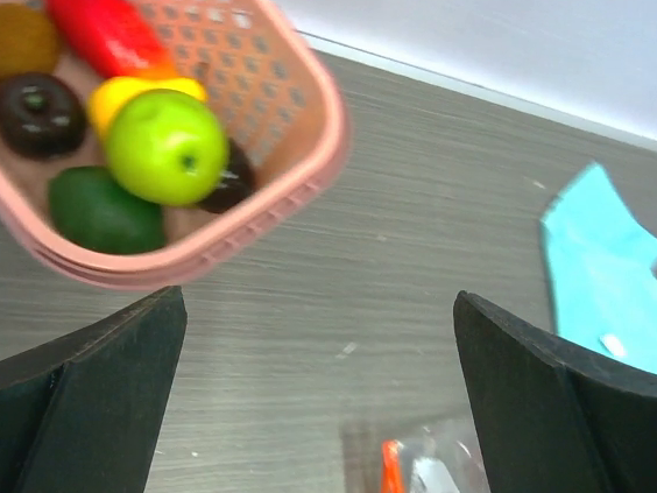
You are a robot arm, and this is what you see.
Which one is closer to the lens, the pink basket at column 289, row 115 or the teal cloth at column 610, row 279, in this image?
pink basket

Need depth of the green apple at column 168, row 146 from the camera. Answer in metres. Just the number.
0.285

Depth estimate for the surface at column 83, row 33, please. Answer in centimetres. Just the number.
34.9

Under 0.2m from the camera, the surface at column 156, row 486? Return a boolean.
false

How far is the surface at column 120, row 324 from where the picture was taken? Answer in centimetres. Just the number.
10.7

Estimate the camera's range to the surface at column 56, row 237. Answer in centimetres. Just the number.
21.0

